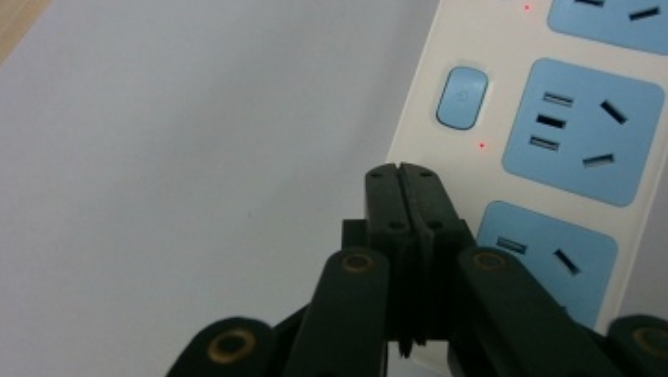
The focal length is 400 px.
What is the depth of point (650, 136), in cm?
10.5
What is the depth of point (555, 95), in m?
0.111
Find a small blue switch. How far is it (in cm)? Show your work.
Pixel: (461, 97)
Edges: (452, 127), (472, 68)
Apparent size = sqrt((472 - 452)^2 + (127 - 68)^2) = 62 px
Real size ≈ 1.9 cm
Depth = focal length * real size / apparent size = 400 * 1.9 / 62 = 12.3 cm
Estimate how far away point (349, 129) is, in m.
0.156
